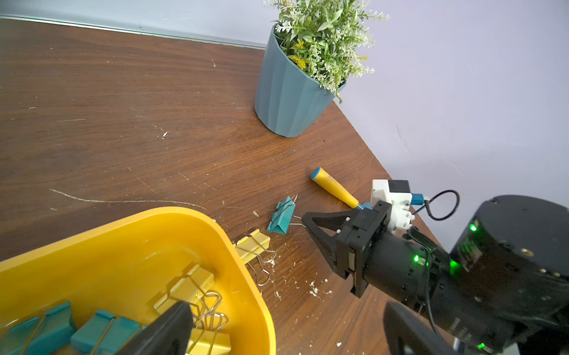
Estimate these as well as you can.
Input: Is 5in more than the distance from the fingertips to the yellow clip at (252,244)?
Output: no
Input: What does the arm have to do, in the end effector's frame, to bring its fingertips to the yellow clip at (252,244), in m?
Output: 0.040m left; 0.077m down; 0.132m forward
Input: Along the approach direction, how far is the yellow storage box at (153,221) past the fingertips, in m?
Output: around 0.078m
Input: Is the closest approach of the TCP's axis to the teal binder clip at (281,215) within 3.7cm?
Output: no
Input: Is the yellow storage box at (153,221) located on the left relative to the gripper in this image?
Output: yes
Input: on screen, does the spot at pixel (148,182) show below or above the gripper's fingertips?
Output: above
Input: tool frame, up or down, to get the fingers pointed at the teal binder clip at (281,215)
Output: down
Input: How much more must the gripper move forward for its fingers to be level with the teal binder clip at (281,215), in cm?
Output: around 18.1cm
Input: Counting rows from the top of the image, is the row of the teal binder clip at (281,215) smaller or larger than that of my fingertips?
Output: smaller
